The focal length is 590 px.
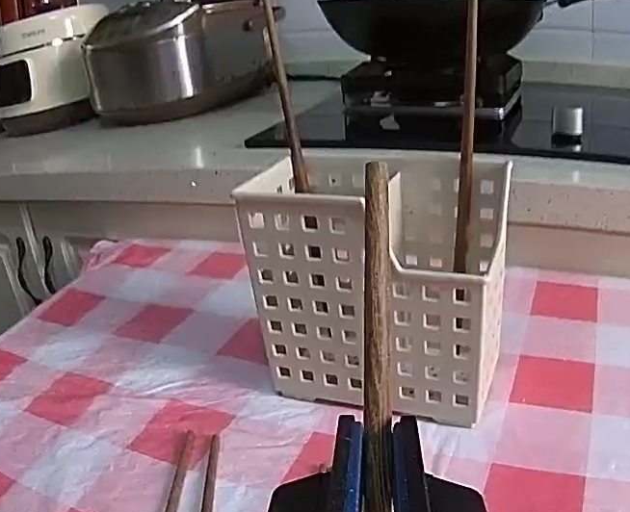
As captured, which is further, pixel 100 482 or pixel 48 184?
pixel 48 184

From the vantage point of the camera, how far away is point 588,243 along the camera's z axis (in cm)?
48.5

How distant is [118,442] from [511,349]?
0.286 m

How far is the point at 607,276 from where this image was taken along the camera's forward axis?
492mm

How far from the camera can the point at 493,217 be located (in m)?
0.354

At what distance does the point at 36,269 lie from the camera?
0.836 meters

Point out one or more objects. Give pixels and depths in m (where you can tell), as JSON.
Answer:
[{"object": "basket", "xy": [333, 311], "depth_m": 0.347}, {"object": "darker chopstick", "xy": [377, 282]}]

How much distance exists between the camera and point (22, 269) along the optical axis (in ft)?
2.808

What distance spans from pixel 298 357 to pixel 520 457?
5.95 inches

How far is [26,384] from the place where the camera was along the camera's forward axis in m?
0.445

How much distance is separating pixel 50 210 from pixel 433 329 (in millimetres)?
632

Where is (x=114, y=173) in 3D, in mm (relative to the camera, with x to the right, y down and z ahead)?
(-236, -97, 666)

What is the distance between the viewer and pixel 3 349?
1.641 feet

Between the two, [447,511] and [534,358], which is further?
[534,358]

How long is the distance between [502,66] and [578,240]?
1.005 feet

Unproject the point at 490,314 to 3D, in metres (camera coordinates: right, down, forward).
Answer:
(0.100, 0.033, 0.330)

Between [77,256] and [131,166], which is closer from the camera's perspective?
[131,166]

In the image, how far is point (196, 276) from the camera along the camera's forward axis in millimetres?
592
